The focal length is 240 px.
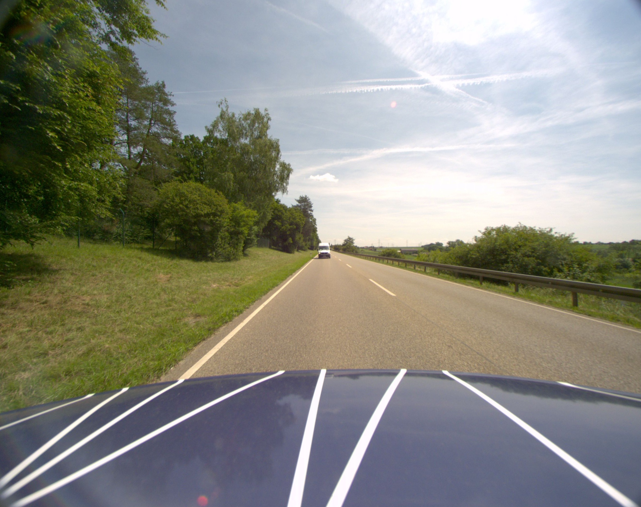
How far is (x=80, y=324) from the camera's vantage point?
220 inches

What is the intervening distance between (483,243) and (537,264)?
3365 mm

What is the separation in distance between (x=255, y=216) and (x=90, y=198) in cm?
1567

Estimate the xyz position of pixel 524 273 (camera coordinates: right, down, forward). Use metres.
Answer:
(10.58, 1.04, 12.12)

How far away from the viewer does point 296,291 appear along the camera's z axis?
31.3 ft

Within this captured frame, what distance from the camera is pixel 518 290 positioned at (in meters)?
10.4

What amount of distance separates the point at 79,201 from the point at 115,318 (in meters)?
4.93

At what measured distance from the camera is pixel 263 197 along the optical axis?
30.4 meters

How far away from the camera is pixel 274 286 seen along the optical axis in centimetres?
1017

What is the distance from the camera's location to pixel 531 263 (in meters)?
11.3

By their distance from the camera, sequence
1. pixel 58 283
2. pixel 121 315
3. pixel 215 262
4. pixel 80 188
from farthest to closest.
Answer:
1. pixel 215 262
2. pixel 58 283
3. pixel 80 188
4. pixel 121 315

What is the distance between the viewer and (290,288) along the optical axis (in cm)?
1025

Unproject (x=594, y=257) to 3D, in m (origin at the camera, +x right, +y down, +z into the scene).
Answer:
(14.09, 0.23, 11.96)

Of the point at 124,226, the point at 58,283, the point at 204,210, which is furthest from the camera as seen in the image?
the point at 124,226

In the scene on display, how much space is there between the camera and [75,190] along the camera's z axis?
7.09 metres

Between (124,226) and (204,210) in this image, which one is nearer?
(204,210)

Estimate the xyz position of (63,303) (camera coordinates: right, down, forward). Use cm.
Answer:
(-691, 133, 648)

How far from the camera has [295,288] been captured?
400 inches

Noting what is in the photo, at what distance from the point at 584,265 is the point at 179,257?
78.7 feet

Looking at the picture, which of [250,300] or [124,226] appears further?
[124,226]

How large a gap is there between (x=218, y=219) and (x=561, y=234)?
20698 millimetres

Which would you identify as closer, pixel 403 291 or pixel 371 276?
pixel 403 291

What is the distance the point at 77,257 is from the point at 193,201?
24.1ft
